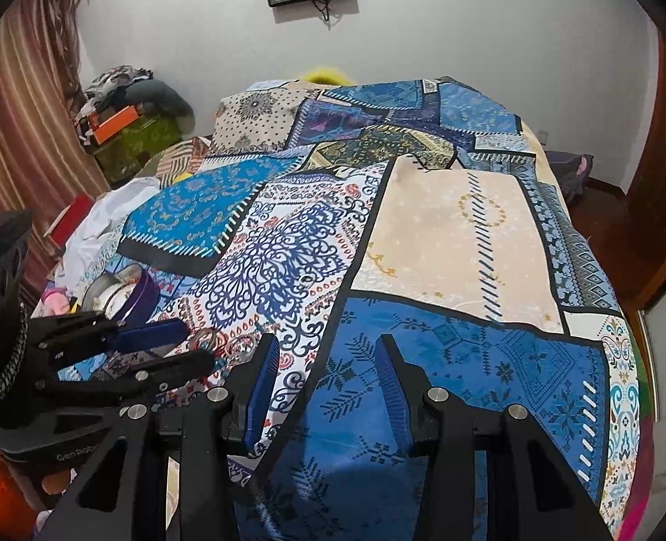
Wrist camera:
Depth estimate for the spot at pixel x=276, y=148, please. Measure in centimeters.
54.2 centimeters, roughly.
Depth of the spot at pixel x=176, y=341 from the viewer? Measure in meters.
I'd say 0.163 meters.
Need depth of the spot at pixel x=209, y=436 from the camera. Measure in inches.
About 2.1 inches.
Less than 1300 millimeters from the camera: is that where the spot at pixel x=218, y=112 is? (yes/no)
Yes
